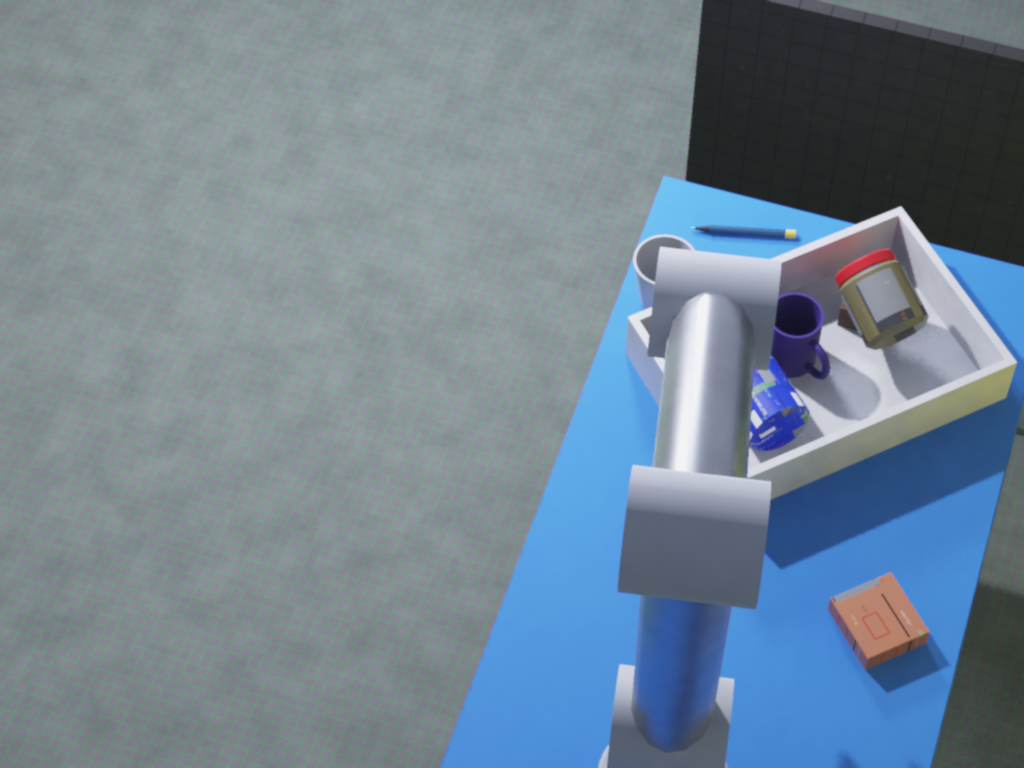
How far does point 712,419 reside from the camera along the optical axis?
2060 mm

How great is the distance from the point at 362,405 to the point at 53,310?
521 mm

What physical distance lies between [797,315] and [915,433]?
0.201 metres

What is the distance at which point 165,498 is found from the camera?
3479 millimetres

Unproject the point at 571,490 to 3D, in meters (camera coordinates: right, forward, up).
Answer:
(0.070, 2.751, -0.125)

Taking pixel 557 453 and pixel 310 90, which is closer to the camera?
pixel 557 453

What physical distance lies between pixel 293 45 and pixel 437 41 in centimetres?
24.4

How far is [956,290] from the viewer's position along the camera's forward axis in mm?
2821

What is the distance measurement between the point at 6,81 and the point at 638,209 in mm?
1086

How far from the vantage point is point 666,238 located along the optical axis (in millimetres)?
2865

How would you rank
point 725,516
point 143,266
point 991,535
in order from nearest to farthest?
1. point 725,516
2. point 991,535
3. point 143,266

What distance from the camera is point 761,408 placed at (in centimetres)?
272.3

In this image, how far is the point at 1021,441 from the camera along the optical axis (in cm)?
353.4

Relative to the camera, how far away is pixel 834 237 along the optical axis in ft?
9.404

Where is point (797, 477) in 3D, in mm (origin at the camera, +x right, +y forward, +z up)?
(332, 2731, -109)

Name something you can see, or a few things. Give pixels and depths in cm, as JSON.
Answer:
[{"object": "jar", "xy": [881, 299], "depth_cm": 276.8}, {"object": "pen", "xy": [747, 231], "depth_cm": 295.5}]

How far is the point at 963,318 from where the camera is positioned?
2827mm

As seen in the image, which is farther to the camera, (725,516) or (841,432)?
(841,432)
